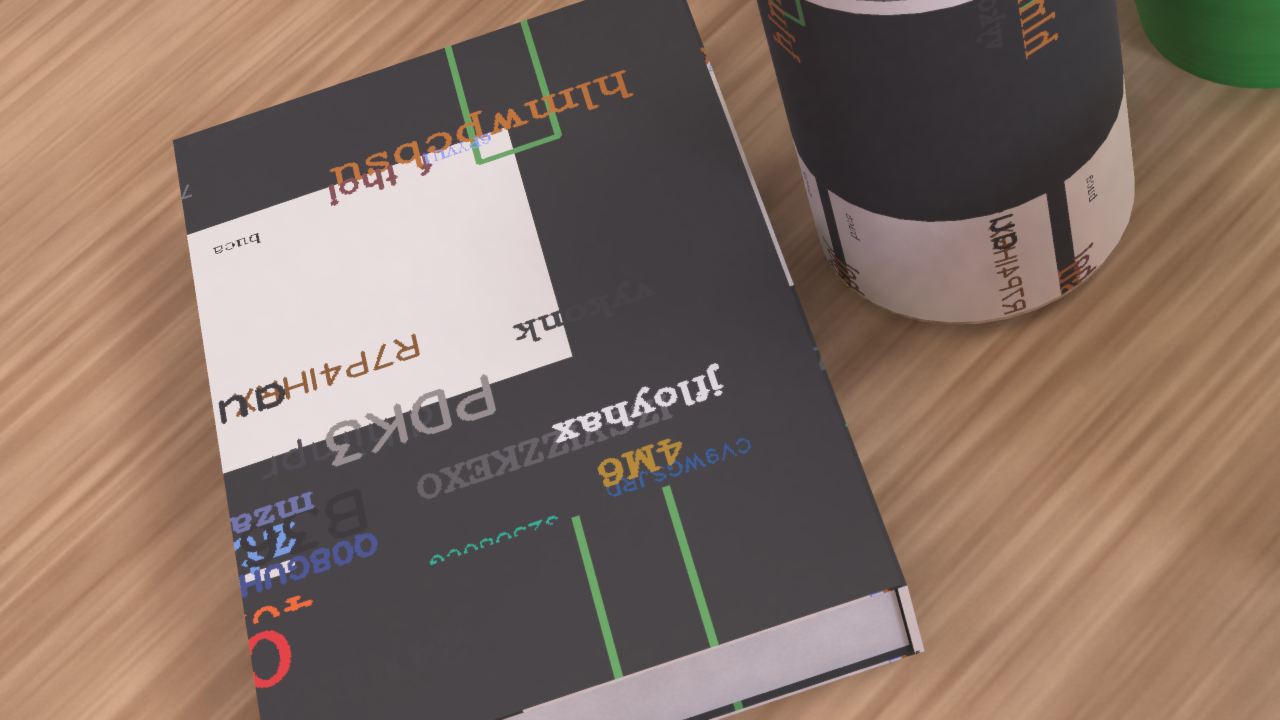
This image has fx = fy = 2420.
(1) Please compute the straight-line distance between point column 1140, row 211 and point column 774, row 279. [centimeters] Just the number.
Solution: 9.0
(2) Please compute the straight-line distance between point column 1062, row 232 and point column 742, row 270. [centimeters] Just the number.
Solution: 7.1
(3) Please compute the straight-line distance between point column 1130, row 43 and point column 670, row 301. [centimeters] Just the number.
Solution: 14.0
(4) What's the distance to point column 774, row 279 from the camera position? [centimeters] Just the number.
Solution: 53.3
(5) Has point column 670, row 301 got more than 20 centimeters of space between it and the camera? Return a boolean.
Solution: True
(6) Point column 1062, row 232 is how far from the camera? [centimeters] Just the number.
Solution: 52.5
